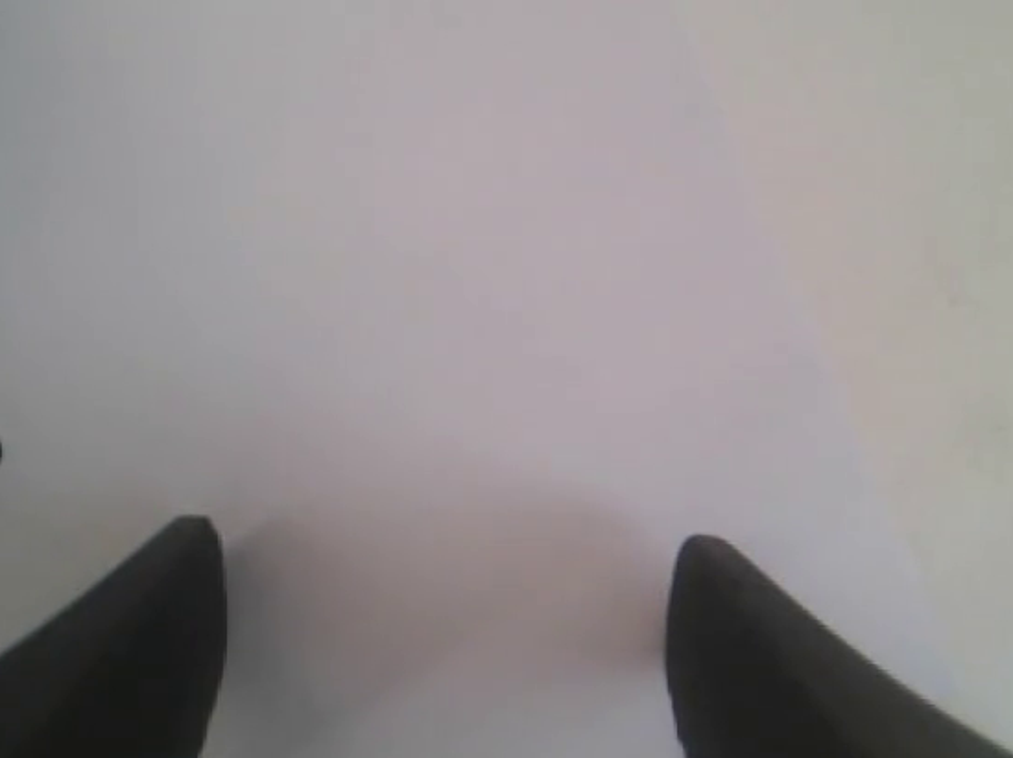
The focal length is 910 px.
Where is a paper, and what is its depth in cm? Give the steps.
Position in the image: (395, 286)
Opposite edges: (4, 467), (821, 369)
Apparent size = sqrt((821 - 4)**2 + (467 - 369)**2) = 823 px
Physical size ~ 12.0 cm
Depth = focal length * physical size / apparent size = 910 * 12.0 / 823 = 13.3 cm
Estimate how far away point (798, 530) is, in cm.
13.4
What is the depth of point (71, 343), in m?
0.13
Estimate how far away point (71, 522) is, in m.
0.13
